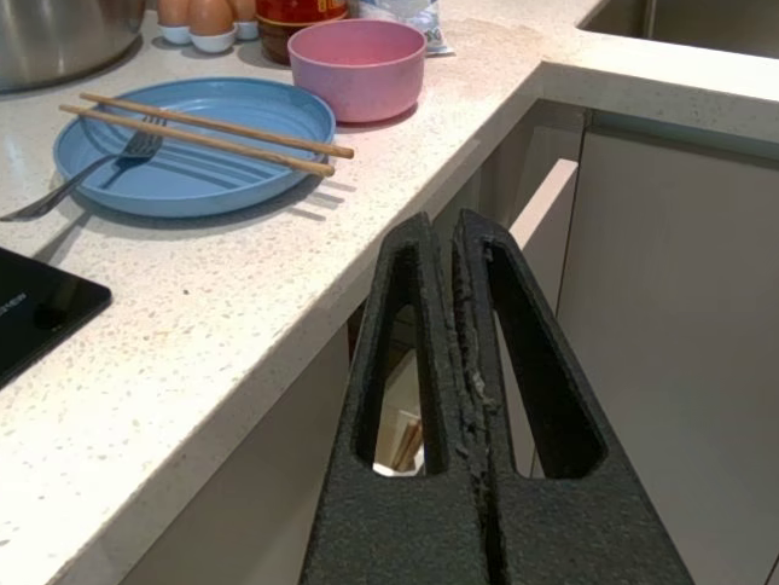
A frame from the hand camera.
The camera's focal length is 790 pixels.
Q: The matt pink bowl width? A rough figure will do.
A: 105 mm
